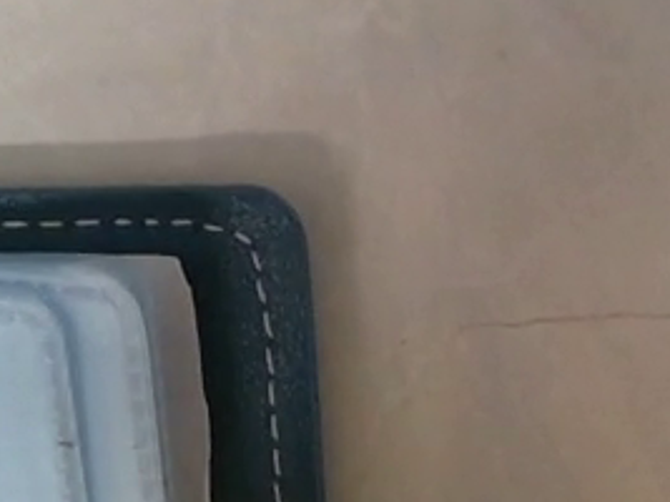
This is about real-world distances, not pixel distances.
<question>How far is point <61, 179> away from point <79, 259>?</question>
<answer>7 mm</answer>
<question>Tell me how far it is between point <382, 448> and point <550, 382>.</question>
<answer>16 mm</answer>
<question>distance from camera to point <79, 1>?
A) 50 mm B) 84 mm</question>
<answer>B)</answer>
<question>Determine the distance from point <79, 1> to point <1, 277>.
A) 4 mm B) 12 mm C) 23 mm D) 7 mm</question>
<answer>C)</answer>
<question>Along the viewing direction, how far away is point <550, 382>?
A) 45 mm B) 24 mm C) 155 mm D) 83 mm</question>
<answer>D)</answer>
